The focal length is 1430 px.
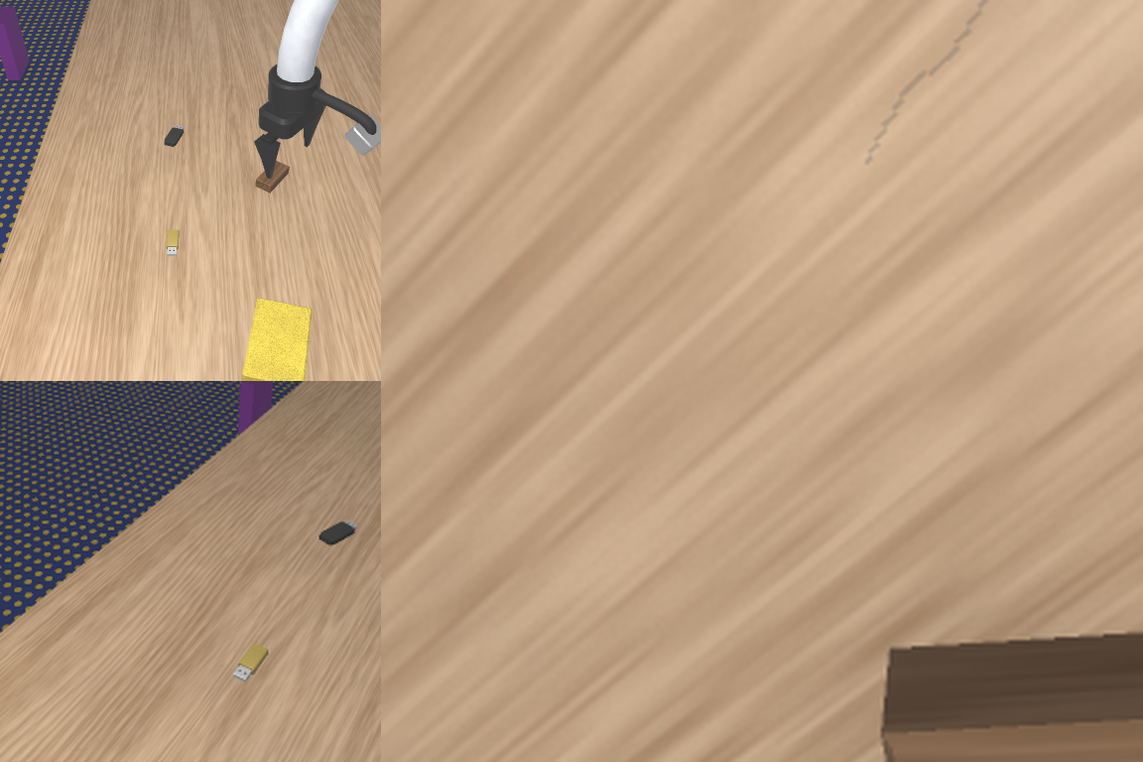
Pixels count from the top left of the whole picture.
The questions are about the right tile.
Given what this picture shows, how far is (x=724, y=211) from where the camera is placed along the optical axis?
132 millimetres

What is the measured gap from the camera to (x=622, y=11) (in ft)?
0.41

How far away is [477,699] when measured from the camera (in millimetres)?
165

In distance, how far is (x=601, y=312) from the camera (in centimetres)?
13.9

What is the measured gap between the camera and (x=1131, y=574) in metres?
0.14

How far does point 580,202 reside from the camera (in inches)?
5.28

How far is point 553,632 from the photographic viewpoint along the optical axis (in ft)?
0.52

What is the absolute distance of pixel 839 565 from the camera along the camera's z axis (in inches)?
5.89
